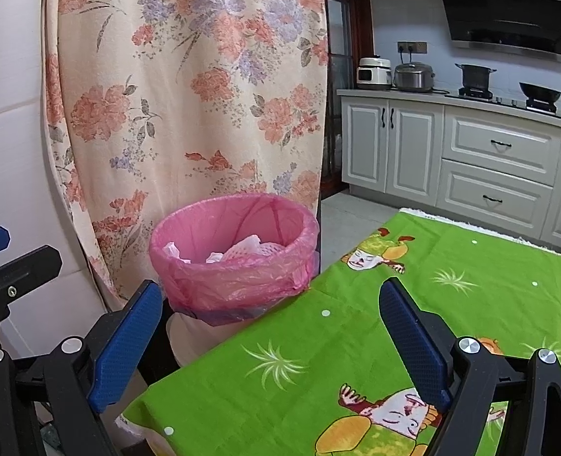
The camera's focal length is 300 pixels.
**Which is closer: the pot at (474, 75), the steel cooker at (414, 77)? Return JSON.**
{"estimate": "pot"}

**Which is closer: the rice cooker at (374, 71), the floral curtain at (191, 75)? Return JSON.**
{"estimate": "floral curtain"}

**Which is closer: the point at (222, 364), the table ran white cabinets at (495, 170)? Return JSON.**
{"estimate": "point at (222, 364)"}

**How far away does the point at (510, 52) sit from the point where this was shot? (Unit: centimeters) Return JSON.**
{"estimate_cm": 134.0}

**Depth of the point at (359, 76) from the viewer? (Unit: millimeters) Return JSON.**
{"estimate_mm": 1930}

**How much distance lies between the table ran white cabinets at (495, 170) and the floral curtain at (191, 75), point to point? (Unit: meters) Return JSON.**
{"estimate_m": 1.631}

